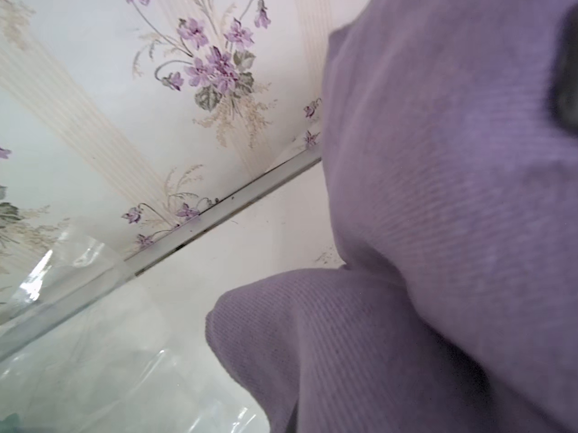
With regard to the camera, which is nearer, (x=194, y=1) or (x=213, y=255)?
(x=194, y=1)

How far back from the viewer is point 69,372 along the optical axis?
1.060 feet

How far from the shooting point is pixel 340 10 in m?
0.311

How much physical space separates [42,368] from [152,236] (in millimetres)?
145

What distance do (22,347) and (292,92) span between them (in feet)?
1.192

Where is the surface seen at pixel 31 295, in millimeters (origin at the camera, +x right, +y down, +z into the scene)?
(-239, 71, 334)

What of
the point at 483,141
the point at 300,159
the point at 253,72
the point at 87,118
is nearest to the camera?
the point at 483,141

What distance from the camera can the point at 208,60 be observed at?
284 mm

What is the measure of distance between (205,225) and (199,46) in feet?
0.584

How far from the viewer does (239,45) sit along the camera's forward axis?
0.287 meters

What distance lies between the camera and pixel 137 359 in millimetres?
313

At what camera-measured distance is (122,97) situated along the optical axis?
27.1 cm

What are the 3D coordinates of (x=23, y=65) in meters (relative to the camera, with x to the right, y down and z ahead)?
(-0.168, -0.091, 0.232)

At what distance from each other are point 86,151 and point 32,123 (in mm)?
36

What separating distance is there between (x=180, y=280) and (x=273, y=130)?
18.5 centimetres

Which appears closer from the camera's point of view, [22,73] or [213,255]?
[22,73]

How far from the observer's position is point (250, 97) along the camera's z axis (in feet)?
1.069

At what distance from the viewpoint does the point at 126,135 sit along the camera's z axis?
289mm

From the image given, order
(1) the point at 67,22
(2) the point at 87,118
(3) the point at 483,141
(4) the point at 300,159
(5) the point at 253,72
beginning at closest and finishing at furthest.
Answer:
(3) the point at 483,141 → (1) the point at 67,22 → (2) the point at 87,118 → (5) the point at 253,72 → (4) the point at 300,159

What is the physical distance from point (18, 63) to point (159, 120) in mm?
89

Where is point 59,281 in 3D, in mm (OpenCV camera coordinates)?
(-217, 60, 337)

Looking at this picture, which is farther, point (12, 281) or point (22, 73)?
point (12, 281)

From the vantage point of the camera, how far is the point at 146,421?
282mm
